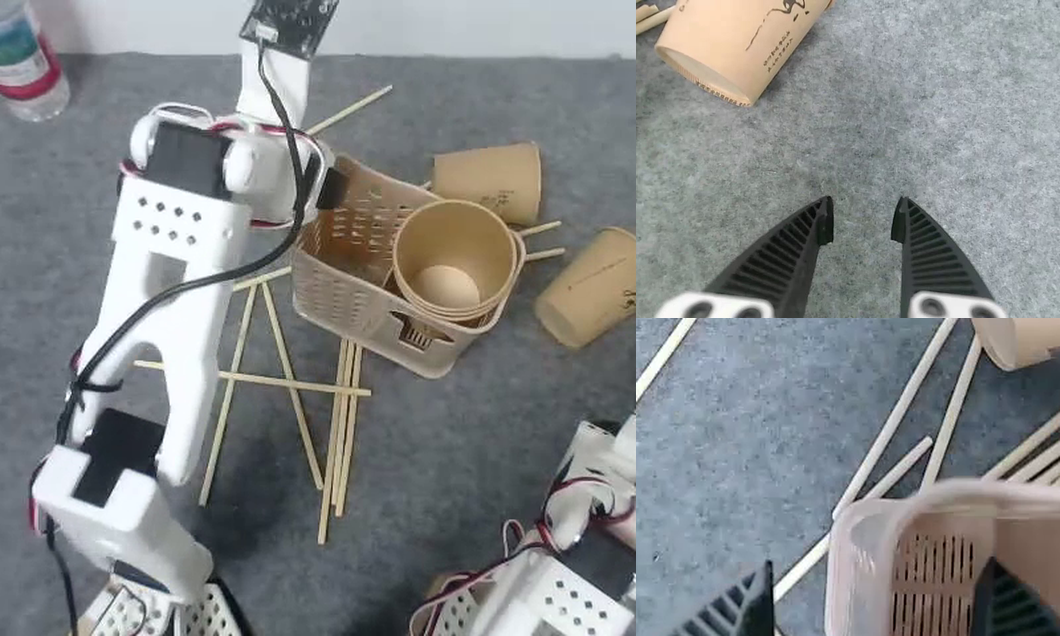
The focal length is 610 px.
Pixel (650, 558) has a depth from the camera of 0.289 meters.
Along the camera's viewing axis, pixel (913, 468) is 0.297 meters out.
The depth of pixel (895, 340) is 0.310 meters.
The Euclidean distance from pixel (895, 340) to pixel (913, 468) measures 0.067 meters.
